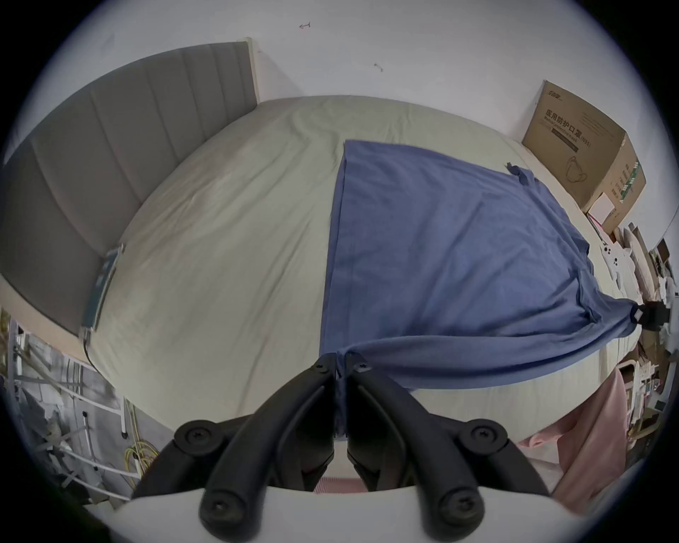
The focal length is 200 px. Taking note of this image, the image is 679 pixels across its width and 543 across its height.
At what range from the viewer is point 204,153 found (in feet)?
1.282

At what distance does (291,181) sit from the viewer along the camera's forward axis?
289 mm

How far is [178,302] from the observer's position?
0.590ft

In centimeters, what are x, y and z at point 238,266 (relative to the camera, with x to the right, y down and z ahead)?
(-11.3, -0.7, 20.7)

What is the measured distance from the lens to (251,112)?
594 millimetres

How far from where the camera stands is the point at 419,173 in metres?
0.313

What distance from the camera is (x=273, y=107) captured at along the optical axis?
24.00 inches

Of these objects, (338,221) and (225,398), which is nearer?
(225,398)

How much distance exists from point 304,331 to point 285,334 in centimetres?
1.8

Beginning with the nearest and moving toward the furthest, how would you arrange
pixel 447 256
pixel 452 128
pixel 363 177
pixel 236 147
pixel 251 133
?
1. pixel 447 256
2. pixel 363 177
3. pixel 236 147
4. pixel 251 133
5. pixel 452 128

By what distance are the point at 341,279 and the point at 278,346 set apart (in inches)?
3.46

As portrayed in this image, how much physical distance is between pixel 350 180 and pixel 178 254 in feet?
0.895

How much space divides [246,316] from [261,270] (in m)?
0.052

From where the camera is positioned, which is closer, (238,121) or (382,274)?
(382,274)

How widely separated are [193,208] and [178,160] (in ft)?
1.005

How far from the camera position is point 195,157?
1.257ft

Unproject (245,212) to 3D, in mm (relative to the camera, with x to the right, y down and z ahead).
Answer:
(-130, -84, 253)

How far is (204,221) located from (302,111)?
0.556 metres

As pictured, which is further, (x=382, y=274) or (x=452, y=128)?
(x=452, y=128)

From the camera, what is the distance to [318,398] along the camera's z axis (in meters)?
0.073

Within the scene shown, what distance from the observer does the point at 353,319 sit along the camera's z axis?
0.177m

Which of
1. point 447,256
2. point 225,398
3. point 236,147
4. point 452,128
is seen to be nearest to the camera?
point 225,398

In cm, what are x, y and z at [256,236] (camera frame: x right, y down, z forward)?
(-10.1, -4.4, 23.0)
